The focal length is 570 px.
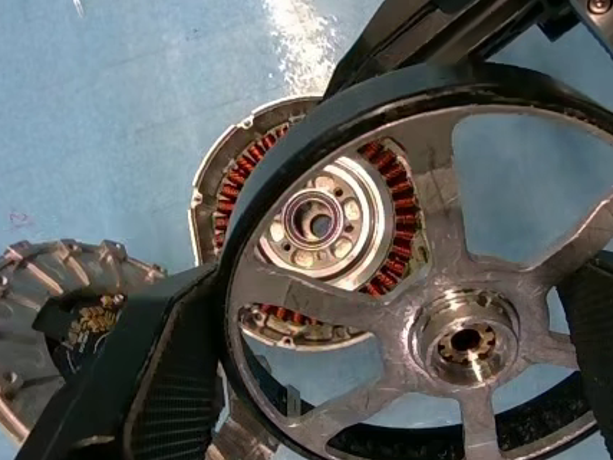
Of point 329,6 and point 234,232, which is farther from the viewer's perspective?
point 329,6

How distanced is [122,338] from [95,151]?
0.669 feet

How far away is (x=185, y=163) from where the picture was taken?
0.825 ft

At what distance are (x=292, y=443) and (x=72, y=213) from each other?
0.190m

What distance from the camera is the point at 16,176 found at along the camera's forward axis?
0.866 ft

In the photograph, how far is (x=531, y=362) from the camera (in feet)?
0.325

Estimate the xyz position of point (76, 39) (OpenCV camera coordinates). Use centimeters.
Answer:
(-10.7, -8.9, 26.1)

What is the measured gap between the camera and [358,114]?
0.077 meters

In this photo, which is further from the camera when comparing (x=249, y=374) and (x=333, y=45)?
(x=333, y=45)

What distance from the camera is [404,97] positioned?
0.076m

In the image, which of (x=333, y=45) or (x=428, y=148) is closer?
(x=428, y=148)

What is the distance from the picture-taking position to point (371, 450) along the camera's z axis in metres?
0.111

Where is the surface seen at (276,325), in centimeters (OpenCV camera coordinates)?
(-1.1, 3.5, 21.3)

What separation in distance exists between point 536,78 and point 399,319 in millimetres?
44

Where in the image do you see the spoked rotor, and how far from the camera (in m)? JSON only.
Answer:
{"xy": [464, 344], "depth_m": 0.097}

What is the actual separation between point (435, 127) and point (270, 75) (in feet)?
0.591

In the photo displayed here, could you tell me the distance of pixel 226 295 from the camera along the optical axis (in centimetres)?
9.0

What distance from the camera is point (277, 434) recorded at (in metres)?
0.106
